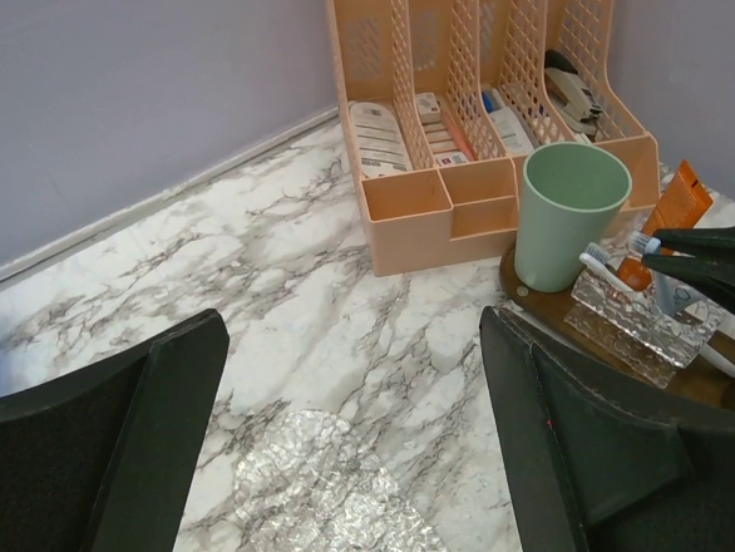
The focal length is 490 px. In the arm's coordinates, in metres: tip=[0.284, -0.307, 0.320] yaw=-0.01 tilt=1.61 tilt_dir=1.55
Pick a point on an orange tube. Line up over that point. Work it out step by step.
Orange tube: at (670, 207)
Spot straight below the gripper: (383, 545)
Error right in the picture ≈ 0.233 m
Error up in the picture ≈ 0.194 m
Picture right, in the arm's axes = (cos(yaw), sin(yaw)) = (cos(-0.01), sin(-0.01)) = (1.000, -0.010)
Picture up, in the arm's axes = (-sin(yaw), cos(yaw)) = (0.010, 1.000)
Move = error right × picture right + error up × picture up = 0.233 × (1.000, -0.010) + 0.194 × (0.010, 1.000) = (0.235, 0.192) m
Target = tip + move = (0.284, -0.307) + (0.235, 0.192) = (0.519, -0.115) m
Length of the move = √(0.235² + 0.192²) = 0.303 m
Already lined up (within 0.02 m)? 0.303 ≥ 0.02, so no
